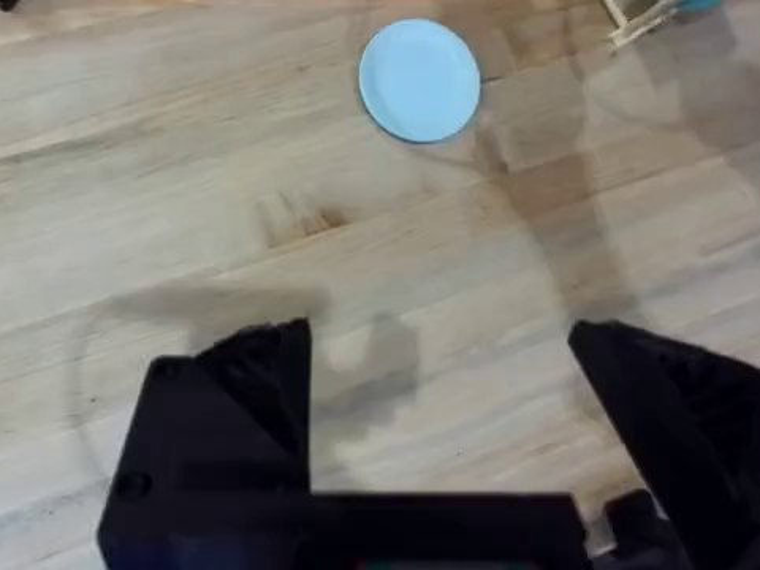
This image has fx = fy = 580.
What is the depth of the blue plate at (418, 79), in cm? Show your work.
True size: about 11.5 cm
Edge pixels: (358, 81), (480, 81)
Size in pixels = 480 - 358 = 122 px
Depth = focal length * true size / size in pixels = 580 * 11.5 / 122 = 54.7 cm
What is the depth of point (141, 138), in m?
0.493
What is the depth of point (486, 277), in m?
0.531
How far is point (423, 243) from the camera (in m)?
0.524
